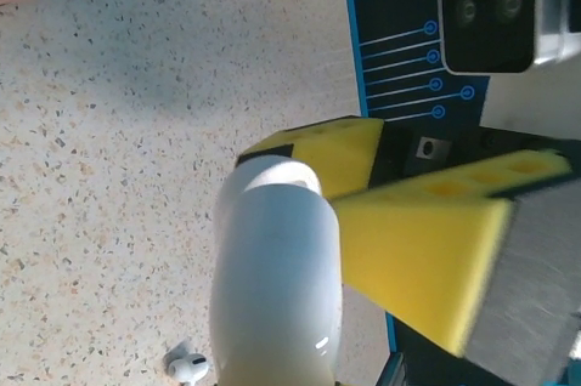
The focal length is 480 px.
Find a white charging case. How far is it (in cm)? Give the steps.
Position in the image: (277, 282)
Edges: (209, 322), (340, 322)
Apparent size = 340 - 209 = 131 px
Physical size ≈ 2.0 cm
Depth = focal length × physical size / apparent size = 480 × 2.0 / 131 = 7.3 cm
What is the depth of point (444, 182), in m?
0.112
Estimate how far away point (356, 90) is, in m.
0.615
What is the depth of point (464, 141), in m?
0.174
